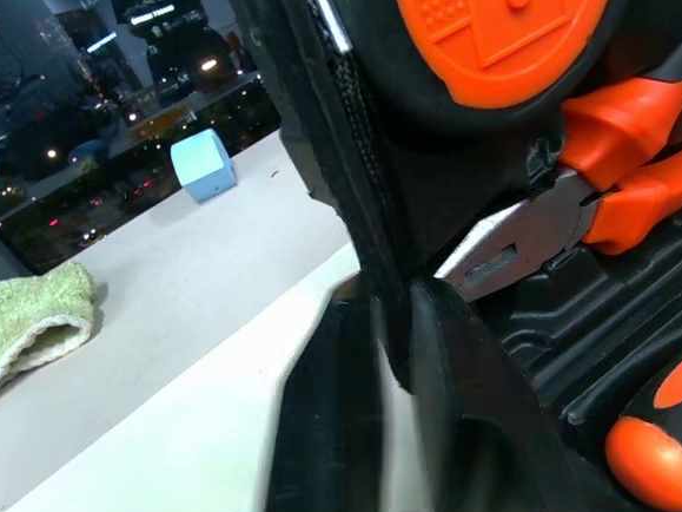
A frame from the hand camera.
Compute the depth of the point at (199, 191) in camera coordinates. about 44.2 centimeters
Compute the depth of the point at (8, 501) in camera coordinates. about 19.8 centimeters
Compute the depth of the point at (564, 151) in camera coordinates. about 10.4 centimeters
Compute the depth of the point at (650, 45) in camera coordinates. about 9.7 centimeters
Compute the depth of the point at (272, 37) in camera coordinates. about 6.6 centimeters
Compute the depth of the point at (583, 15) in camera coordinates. about 7.9 centimeters
